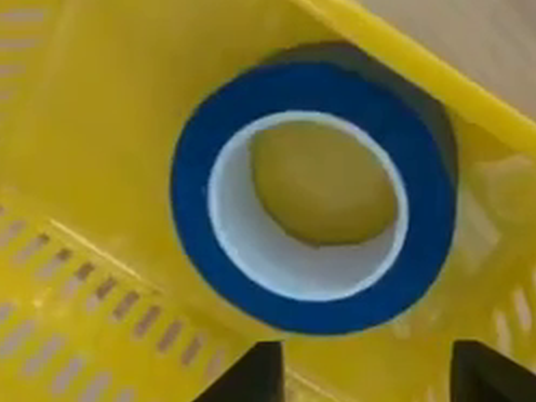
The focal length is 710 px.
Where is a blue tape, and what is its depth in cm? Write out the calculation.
Position in the image: (312, 83)
Edges: (171, 191), (454, 191)
Span in the image = 454 - 171 = 283 px
Actual span ≈ 6.2 cm
Distance = focal length · actual span / span in the image = 710 · 6.2 / 283 = 15.6 cm
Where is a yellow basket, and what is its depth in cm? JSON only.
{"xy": [48, 5], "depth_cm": 16.2}
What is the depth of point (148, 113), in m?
0.175
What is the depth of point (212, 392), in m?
0.086
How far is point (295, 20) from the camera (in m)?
0.157
